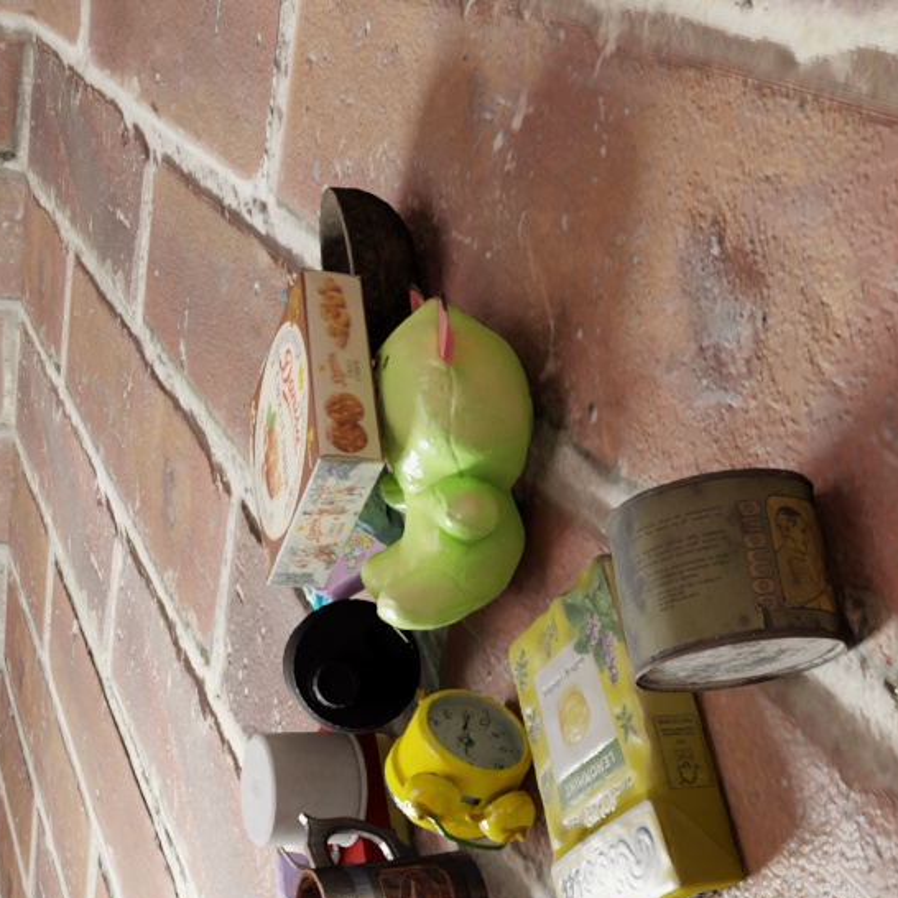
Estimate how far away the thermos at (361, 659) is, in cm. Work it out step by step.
Opposite edges: (282, 667), (421, 667)
True span parallel to the image plane: about 9.2 cm
Span in the image = 421 - 282 = 139 px
Focal length: about 1510 px
Distance from the camera = focal length * true span / span in the image = 1510 * 9.2 / 139 = 99.9 cm
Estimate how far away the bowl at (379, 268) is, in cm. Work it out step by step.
Opposite edges: (328, 187), (407, 317)
True span parallel to the image plane: about 10.5 cm
Span in the image = sqrt((407 - 328)^2 + (317 - 187)^2) = 152 px
Distance from the camera = focal length * true span / span in the image = 1510 * 10.5 / 152 = 104.3 cm
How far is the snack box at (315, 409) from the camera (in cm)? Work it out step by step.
Opposite edges: (317, 270), (315, 584)
True span parallel to the image plane: about 19.6 cm
Span in the image = sqrt((317 - 315)^2 + (584 - 270)^2) = 314 px
Distance from the camera = focal length * true span / span in the image = 1510 * 19.6 / 314 = 94.3 cm
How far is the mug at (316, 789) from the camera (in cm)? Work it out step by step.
Opposite edges: (239, 792), (368, 792)
True span parallel to the image plane: about 9.1 cm
Span in the image = 368 - 239 = 129 px
Distance from the camera = focal length * true span / span in the image = 1510 * 9.1 / 129 = 106.5 cm
